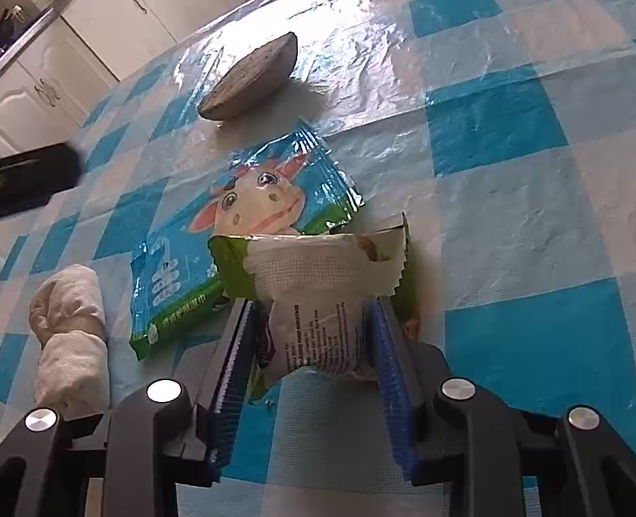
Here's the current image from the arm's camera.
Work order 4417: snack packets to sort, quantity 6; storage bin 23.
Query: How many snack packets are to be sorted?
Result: The work order lists 6 snack packets to sort.
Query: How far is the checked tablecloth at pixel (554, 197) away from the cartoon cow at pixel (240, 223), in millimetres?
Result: Straight line: 126 mm.
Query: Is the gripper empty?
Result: No, it is holding a small wrapped packet.
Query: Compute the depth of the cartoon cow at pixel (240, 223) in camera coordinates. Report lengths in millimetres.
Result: Close to 180 mm.
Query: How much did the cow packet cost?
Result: The photo can't show what the packet cost.
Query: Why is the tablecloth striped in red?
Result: It isn't striped in red; it has a check pattern with blue squares.
